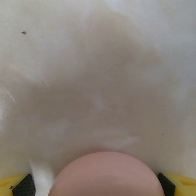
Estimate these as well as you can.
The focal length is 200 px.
Distance, please: fingertips to the pink case @ <106, 191>.
=> ~2.2 cm.
